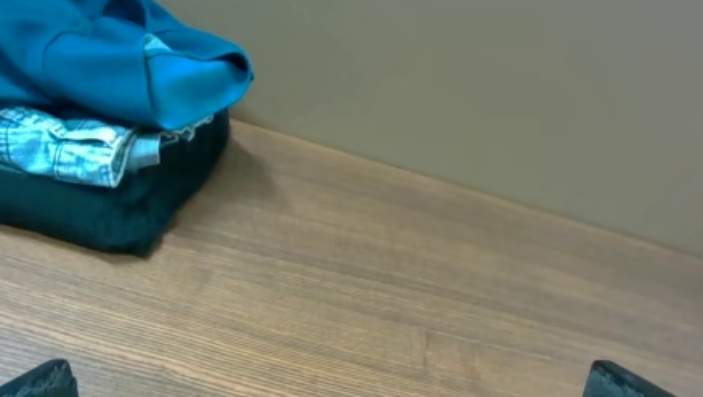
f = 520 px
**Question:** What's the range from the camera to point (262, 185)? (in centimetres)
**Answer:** Around 50.5 centimeters

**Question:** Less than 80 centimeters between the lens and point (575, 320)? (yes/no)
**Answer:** Yes

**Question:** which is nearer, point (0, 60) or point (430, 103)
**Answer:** Point (0, 60)

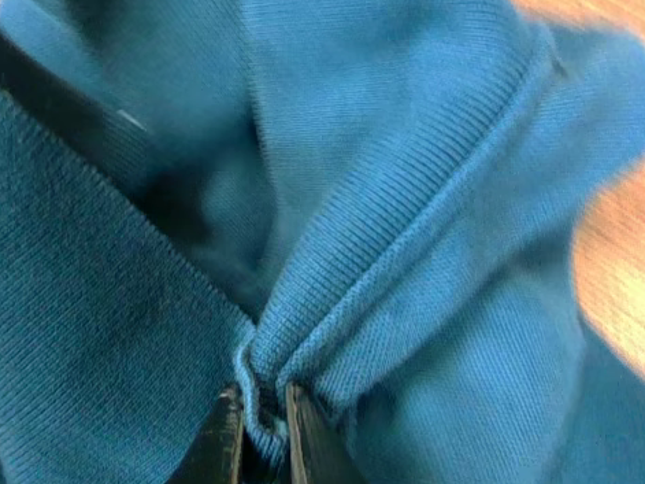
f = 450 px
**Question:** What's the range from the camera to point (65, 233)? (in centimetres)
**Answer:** Around 9.4 centimeters

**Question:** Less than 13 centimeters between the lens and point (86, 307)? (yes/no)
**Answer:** Yes

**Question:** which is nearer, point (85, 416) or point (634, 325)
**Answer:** Point (85, 416)

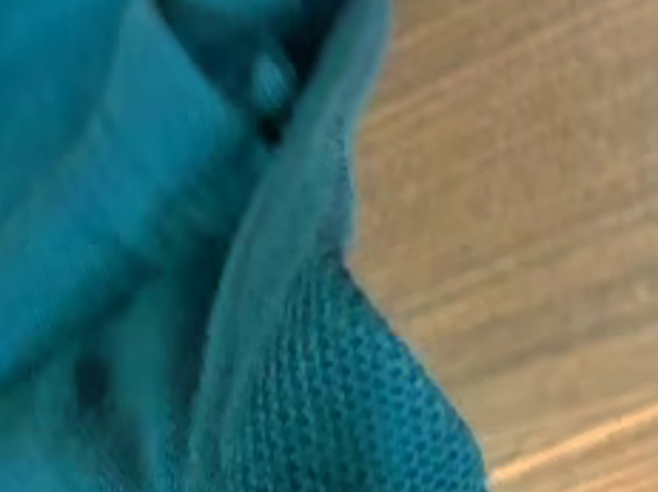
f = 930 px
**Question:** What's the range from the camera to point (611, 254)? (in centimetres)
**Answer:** Around 21.3 centimeters

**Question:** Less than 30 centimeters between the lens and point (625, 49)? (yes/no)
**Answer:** Yes

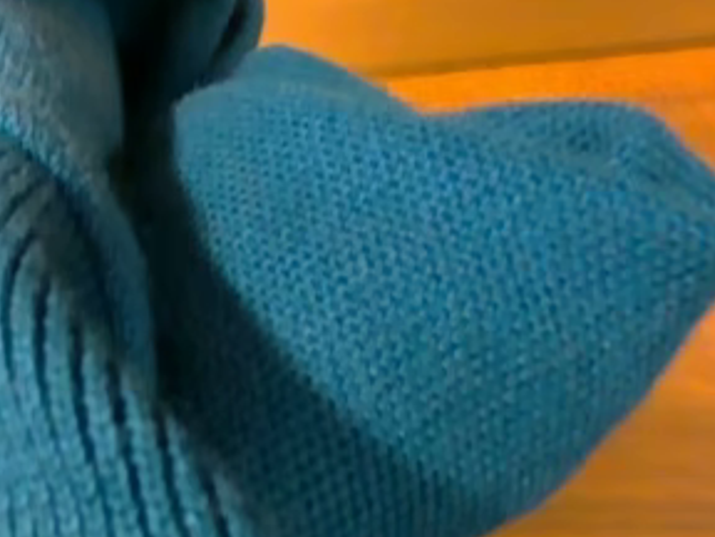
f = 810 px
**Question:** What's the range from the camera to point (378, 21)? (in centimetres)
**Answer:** Around 40.7 centimeters

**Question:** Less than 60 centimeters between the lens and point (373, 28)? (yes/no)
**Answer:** Yes

